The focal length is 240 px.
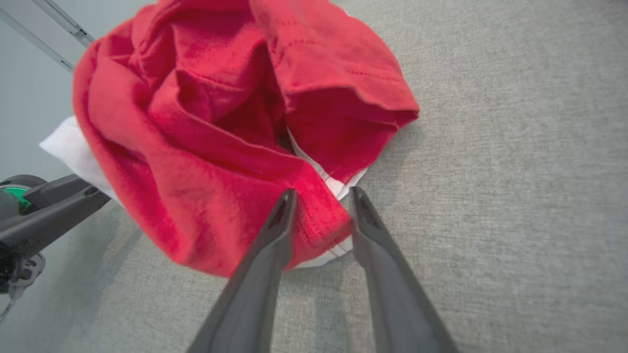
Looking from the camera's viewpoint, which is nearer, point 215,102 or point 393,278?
point 393,278

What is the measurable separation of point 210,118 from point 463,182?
0.114m

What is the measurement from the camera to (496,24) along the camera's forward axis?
154 millimetres

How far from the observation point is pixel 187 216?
92mm

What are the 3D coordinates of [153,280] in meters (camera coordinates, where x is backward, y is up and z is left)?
(-0.164, -0.071, 0.110)

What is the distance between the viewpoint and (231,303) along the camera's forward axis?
0.208ft

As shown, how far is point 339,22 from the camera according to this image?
3.84 inches

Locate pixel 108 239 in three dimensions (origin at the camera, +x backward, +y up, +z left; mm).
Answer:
(-212, -57, 185)

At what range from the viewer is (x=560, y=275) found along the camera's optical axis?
8.3 cm

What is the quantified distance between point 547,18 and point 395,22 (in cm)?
10.3

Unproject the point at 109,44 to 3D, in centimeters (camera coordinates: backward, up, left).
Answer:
(-10.3, 5.9, 9.1)

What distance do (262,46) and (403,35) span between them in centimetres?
14.5

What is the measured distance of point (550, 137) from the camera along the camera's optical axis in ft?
0.345

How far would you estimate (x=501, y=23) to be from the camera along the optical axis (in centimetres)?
15.3

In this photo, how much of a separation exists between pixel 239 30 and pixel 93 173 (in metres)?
0.103

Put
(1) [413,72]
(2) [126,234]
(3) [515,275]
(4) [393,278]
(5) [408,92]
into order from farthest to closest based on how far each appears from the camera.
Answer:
(2) [126,234] → (1) [413,72] → (5) [408,92] → (3) [515,275] → (4) [393,278]

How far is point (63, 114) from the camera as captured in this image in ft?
2.528

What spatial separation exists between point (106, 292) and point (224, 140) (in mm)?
186

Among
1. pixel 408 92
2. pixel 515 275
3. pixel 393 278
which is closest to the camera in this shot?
pixel 393 278

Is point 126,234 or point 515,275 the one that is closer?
point 515,275

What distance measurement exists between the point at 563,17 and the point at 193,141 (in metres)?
0.217

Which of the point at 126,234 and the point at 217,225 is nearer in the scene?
the point at 217,225

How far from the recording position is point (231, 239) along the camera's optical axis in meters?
0.095
